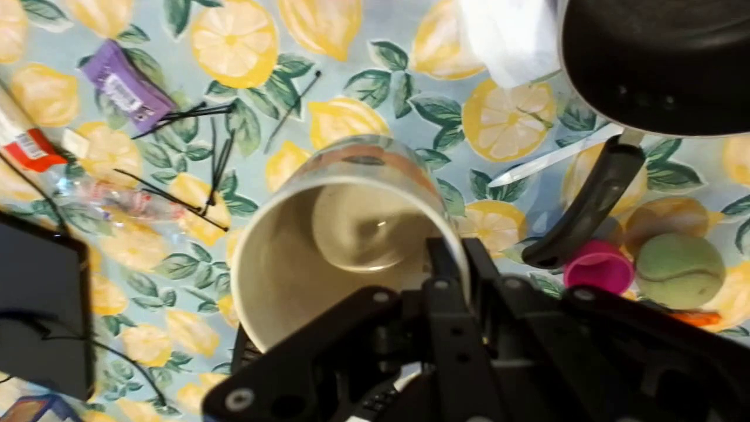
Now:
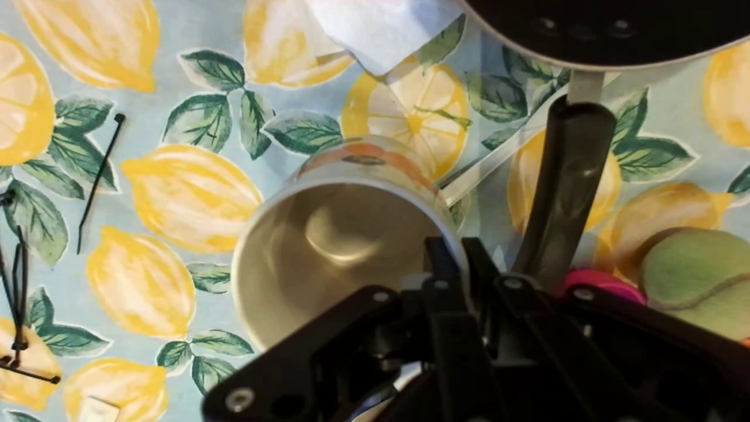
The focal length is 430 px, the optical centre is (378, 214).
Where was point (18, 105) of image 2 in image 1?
[254, 51]
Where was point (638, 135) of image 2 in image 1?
[669, 159]
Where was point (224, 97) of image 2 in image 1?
[389, 74]
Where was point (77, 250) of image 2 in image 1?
[264, 151]
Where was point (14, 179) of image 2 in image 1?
[237, 97]
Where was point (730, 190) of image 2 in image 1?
[723, 211]
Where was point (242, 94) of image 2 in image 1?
[402, 75]
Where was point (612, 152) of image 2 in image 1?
[644, 168]
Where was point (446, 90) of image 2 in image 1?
[542, 101]
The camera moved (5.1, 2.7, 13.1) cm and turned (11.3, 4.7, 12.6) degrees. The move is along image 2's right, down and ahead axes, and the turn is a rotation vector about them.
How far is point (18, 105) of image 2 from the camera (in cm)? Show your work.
In image 1: (254, 51)
Lens distortion: small
With the camera's turn undone = (254, 51) rotated by (-11.3, -4.7, -12.6) degrees = (199, 172)
Shift in x = 199 - 18 = 181 px
Pixels from centre = 199 - 378 = -179 px
Depth = (focal length * move right - pixels from centre * move ahead) / shift = (430 * 5.1 - (-179) * 13.1) / 181 = (2193 - (-2344.9)) / 181 = 4537.9 / 181 = 25.1 cm
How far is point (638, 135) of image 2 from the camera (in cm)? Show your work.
In image 1: (669, 159)
Lens distortion: small
With the camera's turn undone = (669, 159) rotated by (-11.3, -4.7, -12.6) degrees = (607, 190)
Shift in y = 190 - 135 = 55 px
Pixels from centre = 190 - 214 = -24 px
Depth = (focal length * move down - pixels from centre * move ahead) / shift = (430 * 2.7 - (-24) * 13.1) / 55 = (1161 - (-314.4)) / 55 = 1475.4 / 55 = 26.8 cm
